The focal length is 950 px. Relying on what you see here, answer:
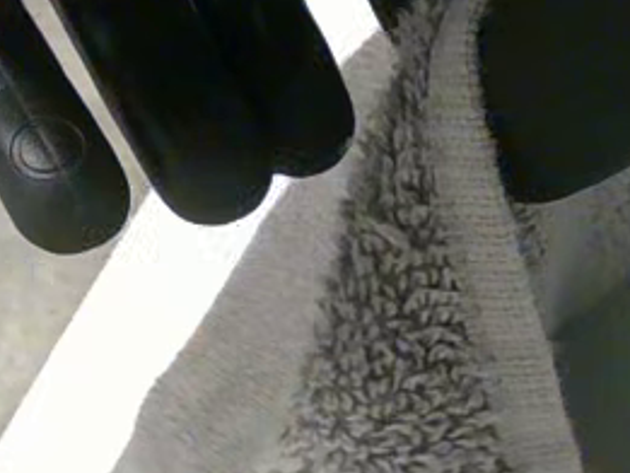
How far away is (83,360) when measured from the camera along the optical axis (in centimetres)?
59.9

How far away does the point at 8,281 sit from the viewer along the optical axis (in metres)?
0.67

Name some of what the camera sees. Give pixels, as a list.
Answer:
- towel [435,372]

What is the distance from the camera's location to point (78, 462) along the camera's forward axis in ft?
1.64

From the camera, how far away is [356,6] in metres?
0.56

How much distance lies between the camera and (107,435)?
0.48 meters

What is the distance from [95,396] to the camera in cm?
53.8
